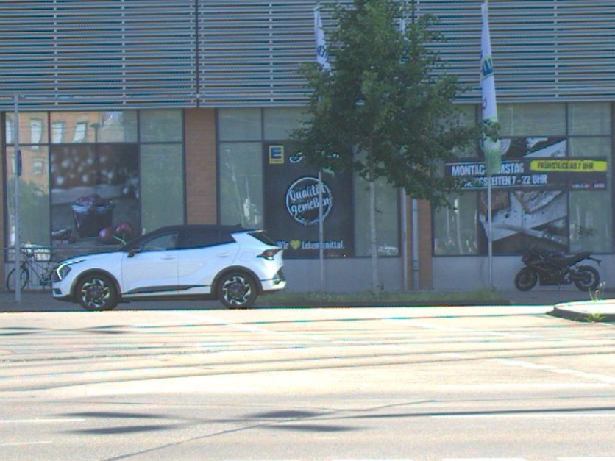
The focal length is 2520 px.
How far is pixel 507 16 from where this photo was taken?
60.7m

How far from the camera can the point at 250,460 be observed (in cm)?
1529

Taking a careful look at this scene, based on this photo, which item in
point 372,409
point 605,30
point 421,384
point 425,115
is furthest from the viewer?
point 605,30

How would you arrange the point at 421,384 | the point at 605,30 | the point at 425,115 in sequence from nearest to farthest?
the point at 421,384, the point at 425,115, the point at 605,30

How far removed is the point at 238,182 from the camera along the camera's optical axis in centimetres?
6318

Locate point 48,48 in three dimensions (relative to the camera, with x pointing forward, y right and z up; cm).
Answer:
(6286, -645, 451)

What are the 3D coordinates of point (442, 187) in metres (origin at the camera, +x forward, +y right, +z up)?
(54.71, 2.94, 0.92)

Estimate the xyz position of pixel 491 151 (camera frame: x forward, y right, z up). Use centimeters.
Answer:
(6301, 460, 198)

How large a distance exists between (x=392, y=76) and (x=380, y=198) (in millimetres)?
10399

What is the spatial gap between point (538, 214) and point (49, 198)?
12.3 metres

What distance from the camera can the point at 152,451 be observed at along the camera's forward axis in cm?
1573

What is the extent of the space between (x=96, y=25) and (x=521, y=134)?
1093 centimetres

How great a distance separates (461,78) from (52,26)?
45.6ft

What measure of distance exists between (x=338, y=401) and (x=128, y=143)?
43865mm

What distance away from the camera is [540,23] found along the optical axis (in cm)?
6234

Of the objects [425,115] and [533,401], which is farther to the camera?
[425,115]

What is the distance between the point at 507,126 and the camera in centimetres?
5470

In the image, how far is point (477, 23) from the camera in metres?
62.4

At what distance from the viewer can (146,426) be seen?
57.5ft

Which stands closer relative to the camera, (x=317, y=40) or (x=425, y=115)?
(x=425, y=115)

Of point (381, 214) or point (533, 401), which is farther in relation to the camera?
point (381, 214)

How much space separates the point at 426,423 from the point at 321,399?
94.7 inches

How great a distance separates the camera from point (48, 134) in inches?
2500
